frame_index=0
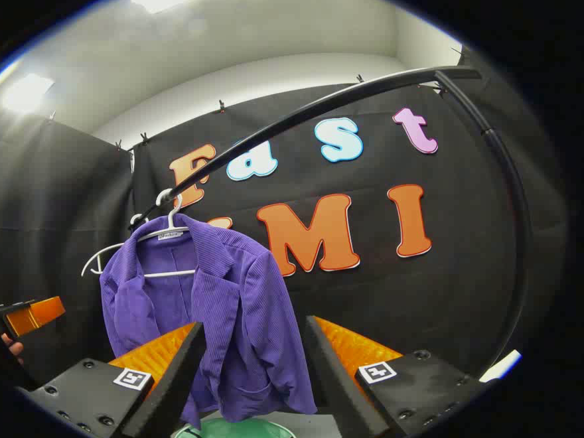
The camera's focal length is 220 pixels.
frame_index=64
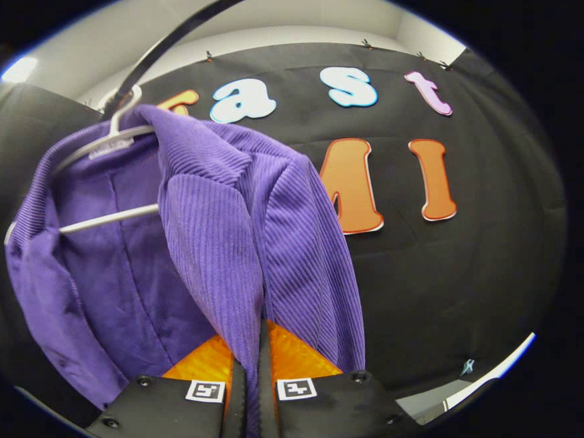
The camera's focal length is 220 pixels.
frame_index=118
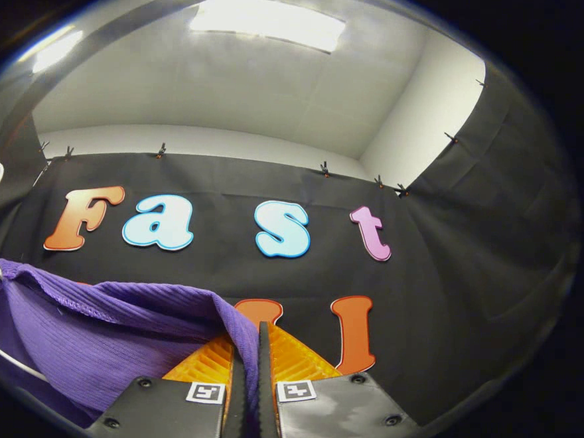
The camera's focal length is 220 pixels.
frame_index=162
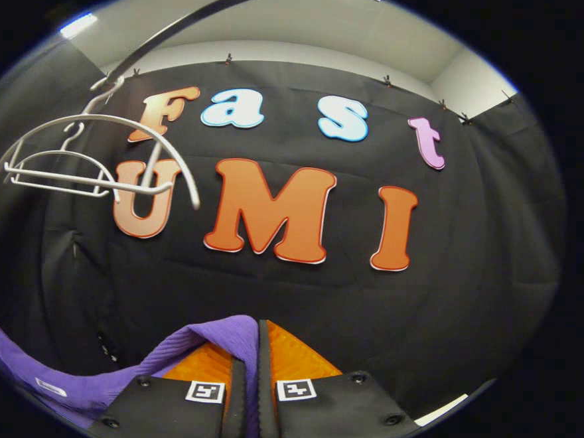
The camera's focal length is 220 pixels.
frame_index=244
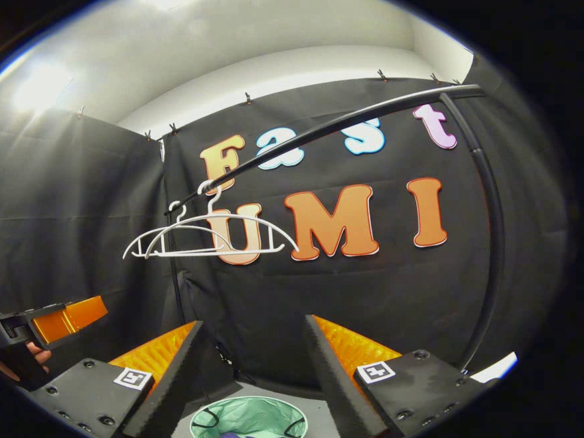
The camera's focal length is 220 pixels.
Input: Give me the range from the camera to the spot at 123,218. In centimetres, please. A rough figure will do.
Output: 84 cm
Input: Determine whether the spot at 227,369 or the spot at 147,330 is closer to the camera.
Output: The spot at 147,330
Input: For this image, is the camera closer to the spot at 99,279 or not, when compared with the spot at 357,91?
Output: Yes
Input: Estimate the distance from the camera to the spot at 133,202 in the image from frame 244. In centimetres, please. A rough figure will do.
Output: 91 cm
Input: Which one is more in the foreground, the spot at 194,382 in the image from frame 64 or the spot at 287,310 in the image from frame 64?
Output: The spot at 194,382 in the image from frame 64
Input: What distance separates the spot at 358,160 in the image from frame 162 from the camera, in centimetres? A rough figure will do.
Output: 69 cm
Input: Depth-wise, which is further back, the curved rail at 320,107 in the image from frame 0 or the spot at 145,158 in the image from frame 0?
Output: The spot at 145,158 in the image from frame 0
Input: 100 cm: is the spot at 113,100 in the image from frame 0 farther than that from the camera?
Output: Yes
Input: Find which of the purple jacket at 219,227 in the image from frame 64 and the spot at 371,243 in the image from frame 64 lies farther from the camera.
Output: The spot at 371,243 in the image from frame 64
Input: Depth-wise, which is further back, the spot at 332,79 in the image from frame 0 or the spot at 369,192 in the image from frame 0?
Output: The spot at 332,79 in the image from frame 0
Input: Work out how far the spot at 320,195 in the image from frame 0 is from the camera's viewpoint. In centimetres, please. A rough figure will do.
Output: 84 cm
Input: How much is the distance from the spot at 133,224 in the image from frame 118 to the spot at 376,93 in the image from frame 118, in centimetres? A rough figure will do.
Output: 242 cm
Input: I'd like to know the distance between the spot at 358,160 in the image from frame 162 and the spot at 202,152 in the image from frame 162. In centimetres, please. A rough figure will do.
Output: 53 cm
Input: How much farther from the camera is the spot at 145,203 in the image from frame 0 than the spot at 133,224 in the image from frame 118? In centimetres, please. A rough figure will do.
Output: 43 cm
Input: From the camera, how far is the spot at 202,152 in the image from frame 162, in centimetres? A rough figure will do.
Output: 65 cm
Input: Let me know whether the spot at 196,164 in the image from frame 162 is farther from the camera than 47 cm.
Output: Yes
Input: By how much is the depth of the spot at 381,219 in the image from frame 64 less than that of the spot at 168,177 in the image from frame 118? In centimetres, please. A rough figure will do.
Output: 13 cm
